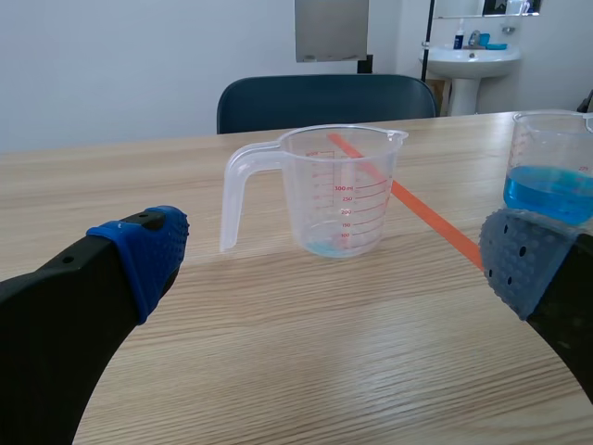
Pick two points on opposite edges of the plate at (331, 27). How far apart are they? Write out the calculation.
Physical size ~ 22.7 cm
Edges: (295, 31), (367, 31)
Apparent size = 367 - 295 = 72 px
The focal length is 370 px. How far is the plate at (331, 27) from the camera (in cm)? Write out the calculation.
Distance = focal length * physical size / apparent size = 370 * 22.7 / 72 = 116.7 cm
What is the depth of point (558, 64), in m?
1.887
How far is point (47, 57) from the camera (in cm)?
95.9
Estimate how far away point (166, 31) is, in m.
1.058
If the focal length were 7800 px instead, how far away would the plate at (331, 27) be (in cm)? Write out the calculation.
Distance = focal length * physical size / apparent size = 7800 * 22.7 / 72 = 2459.2 cm
